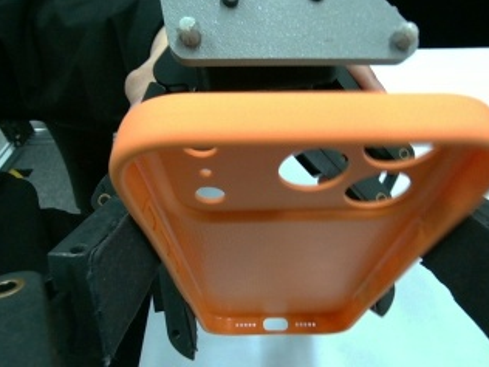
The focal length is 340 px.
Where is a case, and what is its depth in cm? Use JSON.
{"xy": [305, 243], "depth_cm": 9.2}
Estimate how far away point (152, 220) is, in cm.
7.4
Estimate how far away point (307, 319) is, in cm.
17.0
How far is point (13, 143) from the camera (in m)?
1.359
